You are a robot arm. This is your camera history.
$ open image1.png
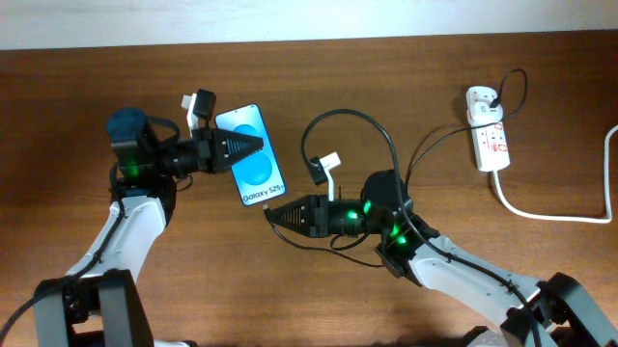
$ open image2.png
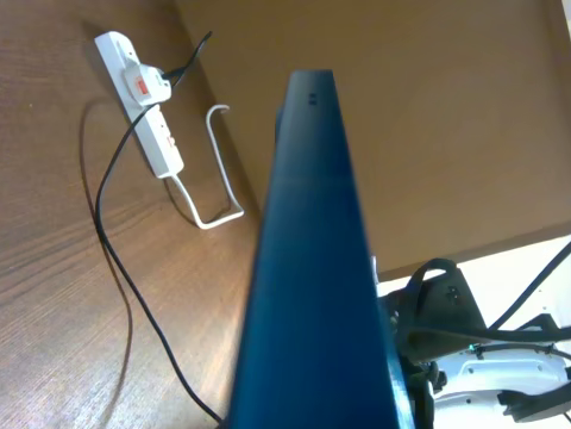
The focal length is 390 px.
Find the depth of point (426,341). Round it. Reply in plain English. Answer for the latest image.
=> Maybe 27 centimetres.
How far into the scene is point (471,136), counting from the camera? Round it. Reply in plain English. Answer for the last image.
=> It's 89 centimetres away.
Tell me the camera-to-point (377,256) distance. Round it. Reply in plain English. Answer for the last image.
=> 100 centimetres, roughly.
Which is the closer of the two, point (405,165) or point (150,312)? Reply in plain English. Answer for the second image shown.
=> Point (150,312) is the nearer one.
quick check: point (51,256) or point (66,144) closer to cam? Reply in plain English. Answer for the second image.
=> I'd say point (51,256).
